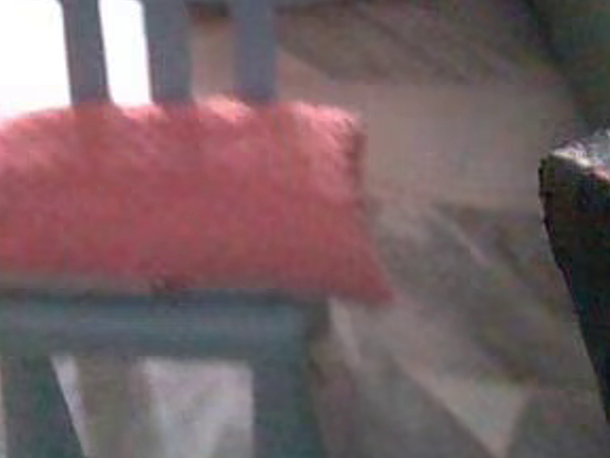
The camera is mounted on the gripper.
- Estimate the camera's range to pixel 327,227. (in cm)
- Estimated at 74.0 centimetres.
- Could you tell me how far apart pixel 191,448 and pixel 350,206 really are, in cm?
- It comes to 38.3 centimetres.
- Distance from camera to pixel 191,448 minus distance to pixel 162,121: what is it, in cm?
- About 16.0 centimetres further away.
- Okay, pixel 356,338 versus pixel 79,162: which one's closer to the camera?
- Should be pixel 79,162.
- Depth of pixel 34,236 from the viewer, in cm?
- Pixel 34,236 sits about 73.5 centimetres away.
- What's the camera's distance to pixel 350,206, in cm?
- The camera is 76.2 centimetres from pixel 350,206.
- How far does pixel 162,121 sit from pixel 34,236, in cm?
- Close to 17.3 centimetres.
